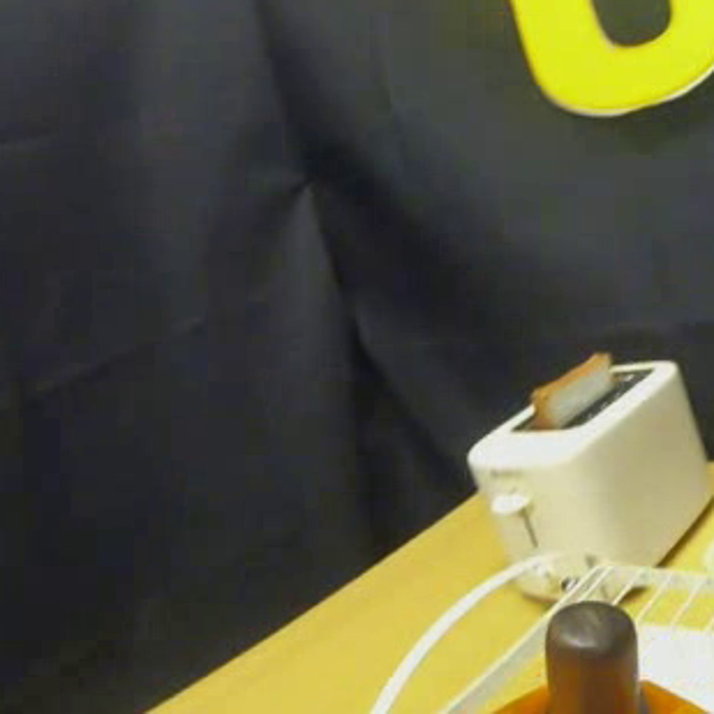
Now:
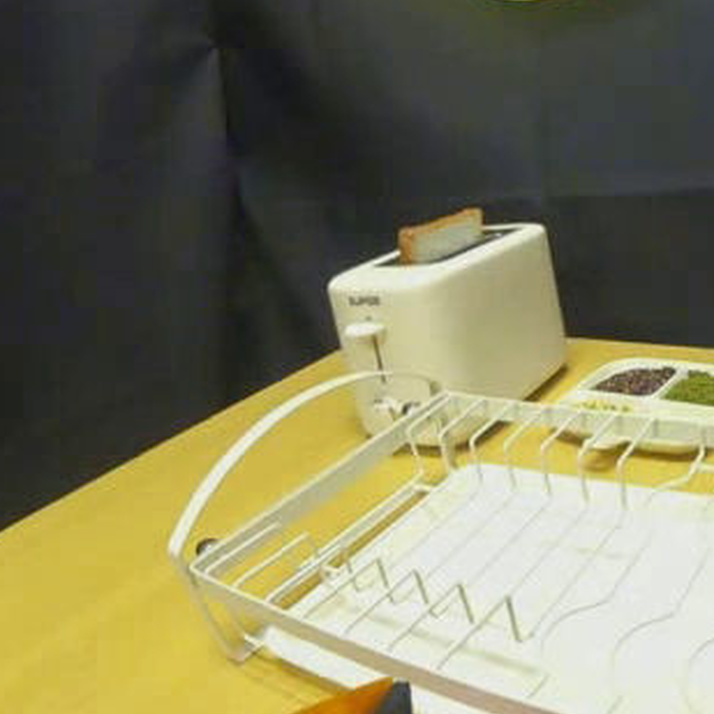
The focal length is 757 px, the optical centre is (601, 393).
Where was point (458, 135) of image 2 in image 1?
[571, 264]
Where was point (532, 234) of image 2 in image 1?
[665, 376]
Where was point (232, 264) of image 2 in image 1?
[358, 405]
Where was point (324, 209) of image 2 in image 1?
[445, 346]
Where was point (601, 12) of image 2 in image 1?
[695, 119]
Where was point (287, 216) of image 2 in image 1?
[409, 355]
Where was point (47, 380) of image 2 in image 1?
[188, 531]
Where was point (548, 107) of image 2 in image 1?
[659, 226]
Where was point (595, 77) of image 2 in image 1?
[701, 190]
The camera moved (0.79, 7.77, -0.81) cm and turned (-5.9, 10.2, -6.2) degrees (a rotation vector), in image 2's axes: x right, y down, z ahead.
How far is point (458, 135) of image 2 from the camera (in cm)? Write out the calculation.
In image 1: (571, 264)
Lens distortion: too large to triangulate
Depth by eye ≈ 86.4 cm
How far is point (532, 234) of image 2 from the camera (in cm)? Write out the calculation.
In image 1: (665, 376)
Lens distortion: too large to triangulate
Depth by eye ≈ 70.8 cm
